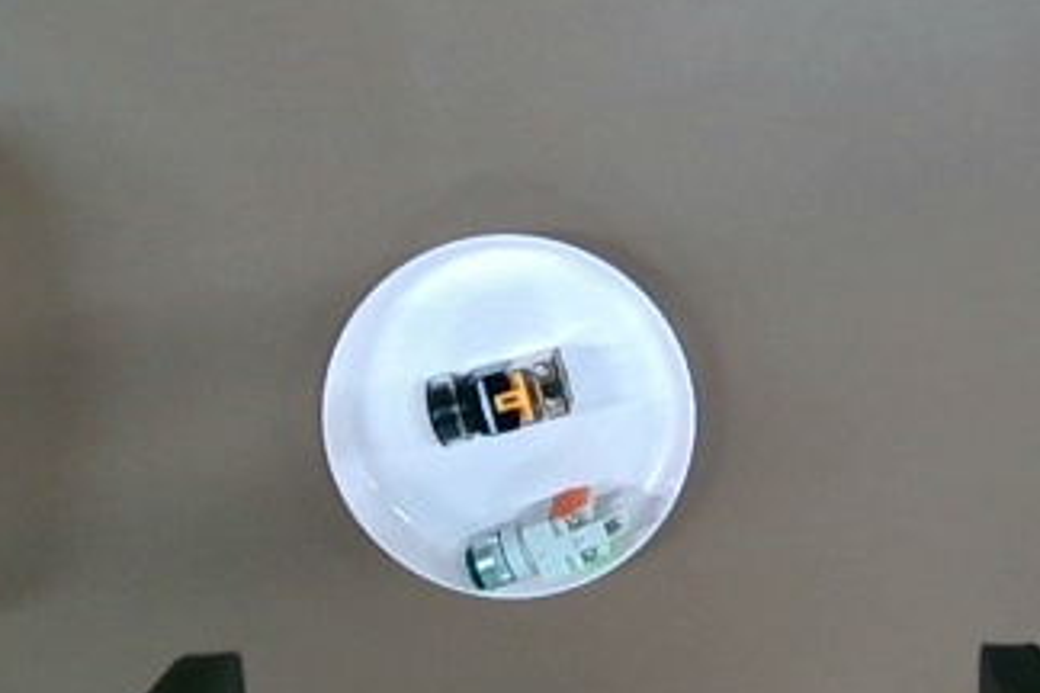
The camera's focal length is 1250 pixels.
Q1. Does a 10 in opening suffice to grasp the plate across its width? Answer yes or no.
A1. yes

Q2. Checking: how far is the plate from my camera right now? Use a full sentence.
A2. The estimated depth of the plate from the camera is 24.6 in.

